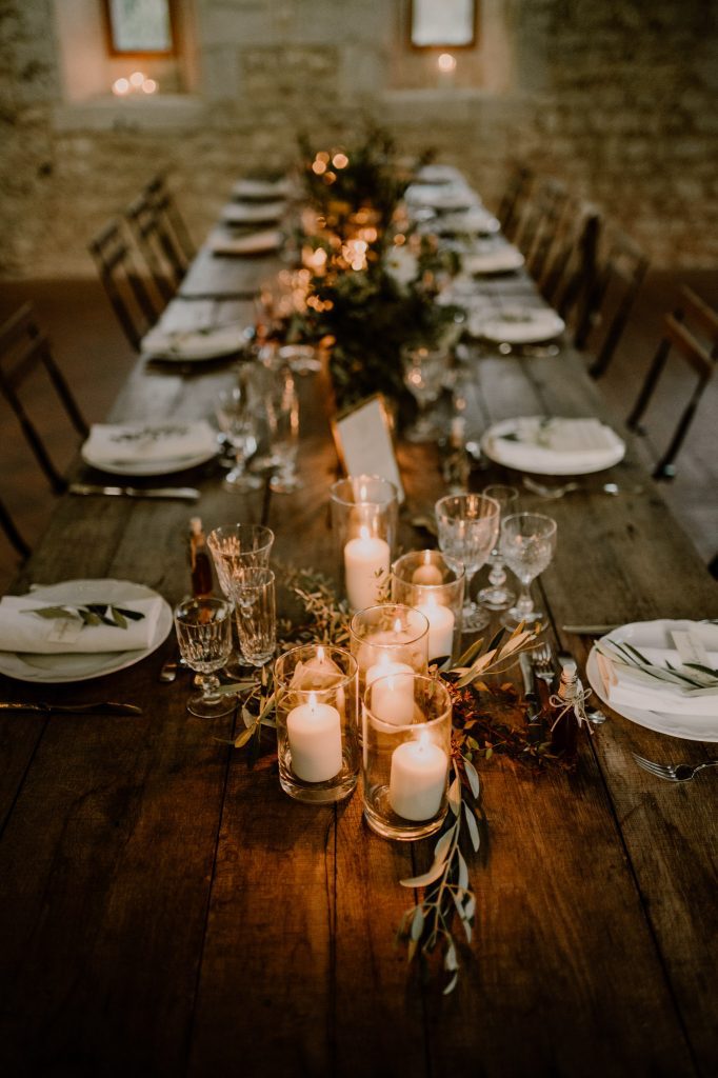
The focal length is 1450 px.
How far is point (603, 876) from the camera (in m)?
1.375
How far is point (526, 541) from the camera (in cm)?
168.5
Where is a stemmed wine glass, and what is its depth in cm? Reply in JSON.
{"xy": [238, 567], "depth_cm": 164.5}
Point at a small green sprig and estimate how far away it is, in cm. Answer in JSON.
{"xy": [445, 879], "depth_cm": 133.9}
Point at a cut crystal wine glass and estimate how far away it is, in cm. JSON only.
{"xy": [469, 541], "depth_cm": 172.5}
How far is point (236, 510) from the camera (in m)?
2.010
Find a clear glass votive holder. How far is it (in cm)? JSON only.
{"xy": [405, 756], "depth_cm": 138.1}
